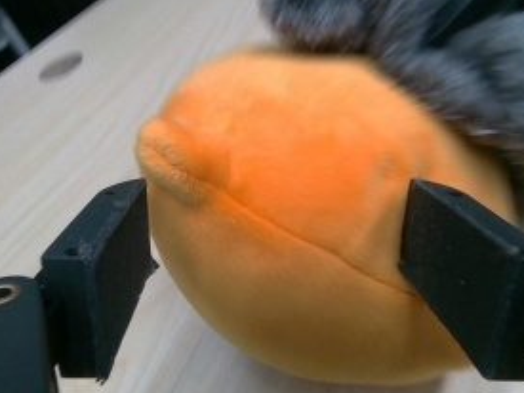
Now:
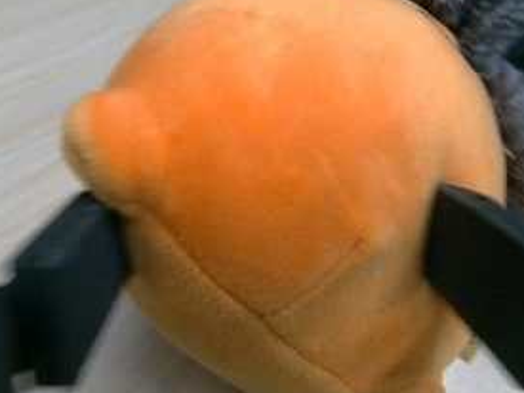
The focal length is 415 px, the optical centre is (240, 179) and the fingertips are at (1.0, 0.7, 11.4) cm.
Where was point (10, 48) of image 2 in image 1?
[52, 171]
